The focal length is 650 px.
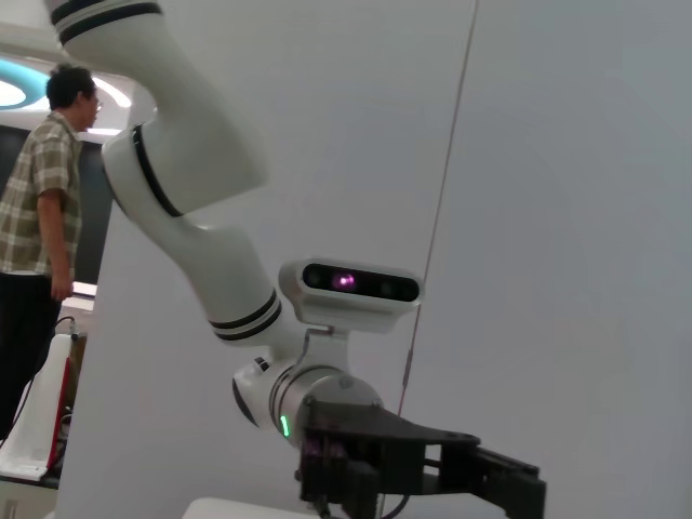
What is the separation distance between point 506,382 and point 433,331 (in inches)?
4.03

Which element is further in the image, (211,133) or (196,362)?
(196,362)

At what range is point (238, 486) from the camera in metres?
0.745

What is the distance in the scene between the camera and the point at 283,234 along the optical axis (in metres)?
0.742

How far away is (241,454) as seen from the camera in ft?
2.444

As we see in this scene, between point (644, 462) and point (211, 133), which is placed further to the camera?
point (644, 462)

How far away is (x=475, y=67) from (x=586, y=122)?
14.1cm

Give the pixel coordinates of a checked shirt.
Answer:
(51, 168)

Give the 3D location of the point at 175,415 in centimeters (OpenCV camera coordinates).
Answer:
(-20.0, 17.4, 74.3)

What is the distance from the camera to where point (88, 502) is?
0.744m

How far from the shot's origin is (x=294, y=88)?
740 mm

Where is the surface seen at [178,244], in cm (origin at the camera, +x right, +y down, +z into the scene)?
(-12.4, -1.2, 46.9)

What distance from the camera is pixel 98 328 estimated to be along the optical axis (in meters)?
0.741

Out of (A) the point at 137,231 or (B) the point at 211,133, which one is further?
(A) the point at 137,231

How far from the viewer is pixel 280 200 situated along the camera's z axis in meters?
0.742

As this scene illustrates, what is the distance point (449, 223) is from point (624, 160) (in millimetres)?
210

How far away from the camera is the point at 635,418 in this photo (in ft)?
2.479

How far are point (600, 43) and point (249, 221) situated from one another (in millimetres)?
445
